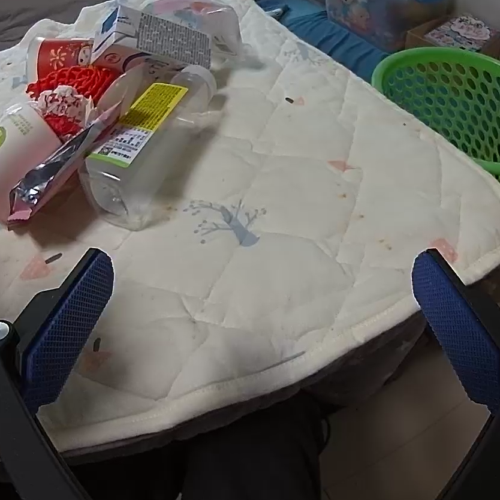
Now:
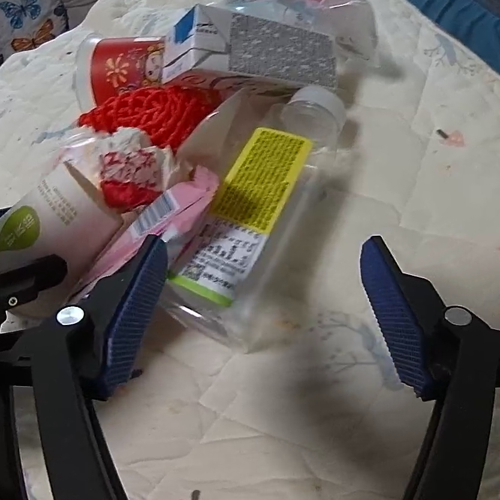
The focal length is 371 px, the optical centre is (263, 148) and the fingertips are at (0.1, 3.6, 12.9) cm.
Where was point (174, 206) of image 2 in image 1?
[94, 123]
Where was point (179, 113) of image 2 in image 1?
[100, 82]
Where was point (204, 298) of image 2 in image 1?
[110, 164]
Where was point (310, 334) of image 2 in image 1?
[184, 213]
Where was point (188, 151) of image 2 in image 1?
[104, 103]
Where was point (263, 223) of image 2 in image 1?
[151, 126]
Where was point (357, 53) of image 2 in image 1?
[228, 51]
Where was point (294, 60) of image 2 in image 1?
[180, 47]
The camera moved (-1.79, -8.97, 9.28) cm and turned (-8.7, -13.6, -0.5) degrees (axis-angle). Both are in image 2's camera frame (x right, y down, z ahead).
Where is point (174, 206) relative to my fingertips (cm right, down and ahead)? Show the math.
Match in image 1: (94, 123)
Lens distortion: large, but it mostly cancels out here
Corrected for the turn = (94, 123) rotated by (8.7, 13.6, 0.5) degrees = (190, 68)
Shift in y = 68 − 206 = -138 px
Pixels from centre = 68 − 148 = -80 px
Depth = (focal length × move down − pixels from centre × move ahead) ÷ shift = (371 × (-8.97) − (-80) × 9.28) ÷ (-138) = (-3327.87 − (-742.4)) ÷ (-138) = -2585.47 ÷ (-138) = 18.7 cm
Right of the camera ≈ -4.6 cm
Down from the camera ≈ 3.1 cm
Offset = (right, down, depth) − fingertips = (-4.6, 3.1, 18.7) − (0.1, 3.6, 12.9) = (-4.7, -0.5, 5.8) cm
If I closed now, would that point be between the fingertips? no
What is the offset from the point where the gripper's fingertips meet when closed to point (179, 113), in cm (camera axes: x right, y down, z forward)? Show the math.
Match in image 1: (100, 82)
Lens distortion: too large to triangulate
Estimated depth ≈ 23.9 cm
Right of the camera = (x − centre x) × depth ÷ focal length = (179 − 263) × 23.9 ÷ 371 = -5.4 cm
Down from the camera = (y − centre y) × depth ÷ focal length = (113 − 148) × 23.9 ÷ 371 = -2.3 cm
Offset = (right, down, depth) − fingertips = (-5.4, -2.3, 23.9) − (0.1, 3.6, 12.9) = (-5.5, -5.9, 11.0) cm
If I closed now, would that point be between the fingertips? no
